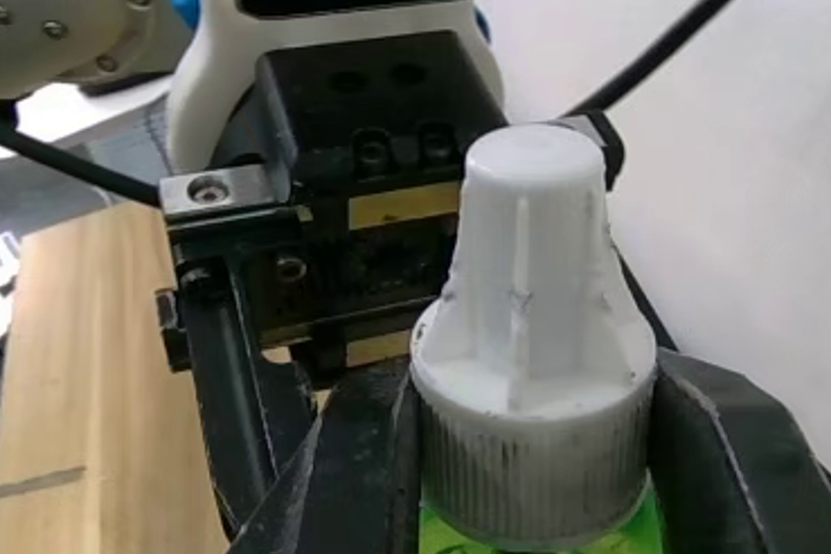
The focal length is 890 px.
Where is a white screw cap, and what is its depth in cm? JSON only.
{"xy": [534, 347], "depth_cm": 8.4}
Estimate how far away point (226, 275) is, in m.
0.14
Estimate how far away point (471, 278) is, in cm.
8.6
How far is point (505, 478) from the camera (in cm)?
8.8
